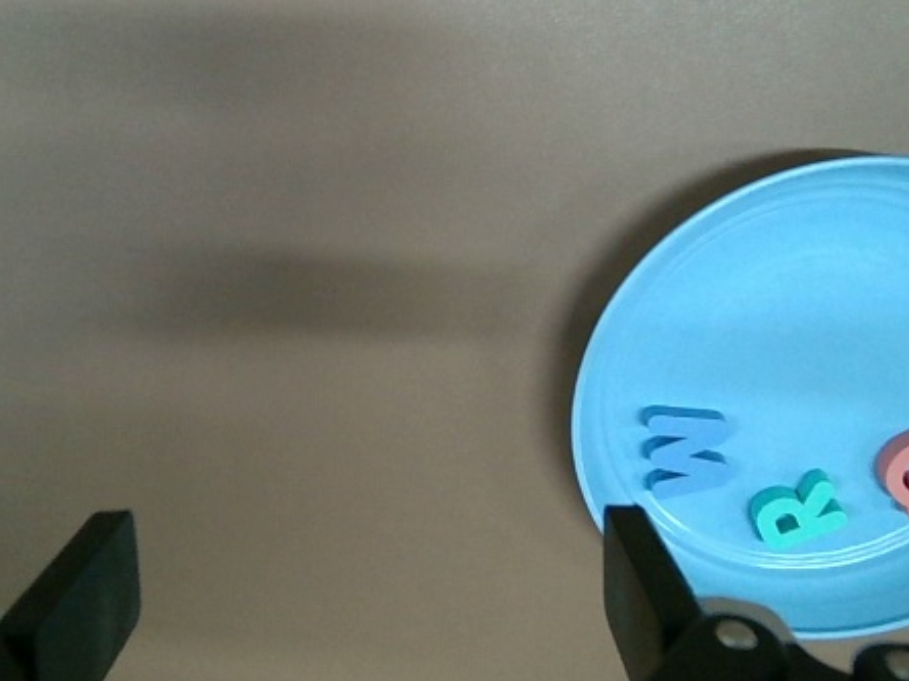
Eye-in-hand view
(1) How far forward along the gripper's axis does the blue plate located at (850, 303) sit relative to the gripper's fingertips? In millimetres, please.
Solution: ~134 mm
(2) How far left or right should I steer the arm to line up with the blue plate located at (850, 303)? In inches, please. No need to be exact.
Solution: 7 in to the right
